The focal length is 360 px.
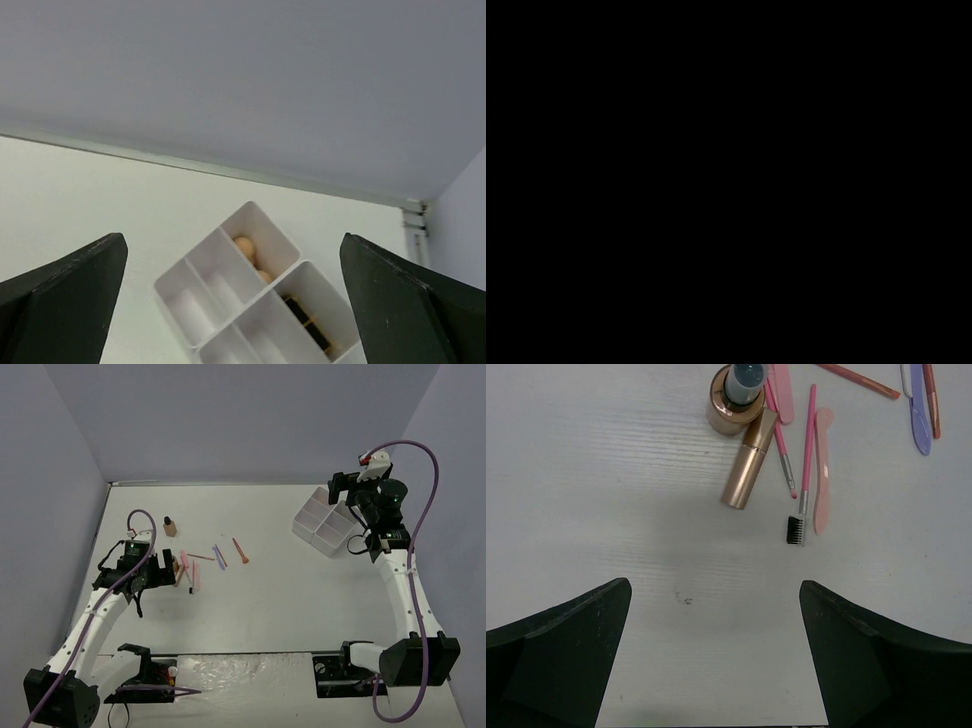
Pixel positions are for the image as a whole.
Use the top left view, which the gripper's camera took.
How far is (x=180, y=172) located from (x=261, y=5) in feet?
0.98

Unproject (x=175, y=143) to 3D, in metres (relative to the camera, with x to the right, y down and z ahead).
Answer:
(-0.121, -0.069, 0.637)

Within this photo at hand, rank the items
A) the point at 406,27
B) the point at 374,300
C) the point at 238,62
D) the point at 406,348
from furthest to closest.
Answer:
the point at 238,62
the point at 406,27
the point at 374,300
the point at 406,348

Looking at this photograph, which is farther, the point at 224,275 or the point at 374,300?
the point at 224,275

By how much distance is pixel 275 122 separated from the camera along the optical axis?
1.846 feet

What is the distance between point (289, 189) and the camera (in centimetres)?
61.6

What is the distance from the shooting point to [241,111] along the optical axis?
21.88 inches

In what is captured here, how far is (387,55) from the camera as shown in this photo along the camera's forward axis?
0.44m

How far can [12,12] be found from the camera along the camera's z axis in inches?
18.77

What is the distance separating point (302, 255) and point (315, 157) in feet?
0.85

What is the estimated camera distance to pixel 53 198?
559 millimetres

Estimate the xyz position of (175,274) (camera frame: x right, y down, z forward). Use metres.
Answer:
(-0.083, 0.113, 0.435)

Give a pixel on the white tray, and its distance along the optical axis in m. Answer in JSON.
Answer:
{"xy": [187, 260], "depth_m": 0.419}

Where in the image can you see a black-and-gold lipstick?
[310,324]

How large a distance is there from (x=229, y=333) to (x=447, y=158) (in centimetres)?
42.5

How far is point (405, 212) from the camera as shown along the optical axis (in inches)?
24.46

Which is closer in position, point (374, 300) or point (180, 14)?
point (374, 300)

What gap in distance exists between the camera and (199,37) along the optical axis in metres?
0.47

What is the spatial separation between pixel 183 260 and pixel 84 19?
340 mm
